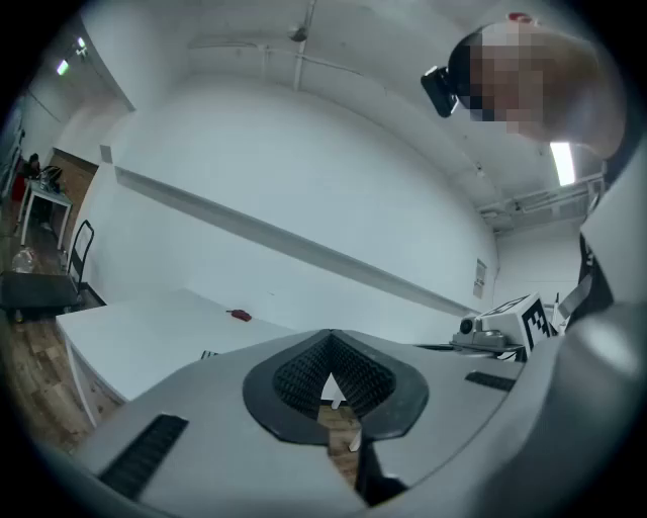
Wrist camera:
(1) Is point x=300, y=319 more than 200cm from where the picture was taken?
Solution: no
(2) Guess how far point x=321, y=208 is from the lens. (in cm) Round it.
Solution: It's roughly 102cm from the lens.
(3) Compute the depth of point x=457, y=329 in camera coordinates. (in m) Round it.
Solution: I'd say 1.48m.
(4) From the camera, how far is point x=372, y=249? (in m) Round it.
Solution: 1.10m.
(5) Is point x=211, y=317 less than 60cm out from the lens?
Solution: no
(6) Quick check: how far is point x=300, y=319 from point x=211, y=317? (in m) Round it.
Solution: It comes to 0.61m.
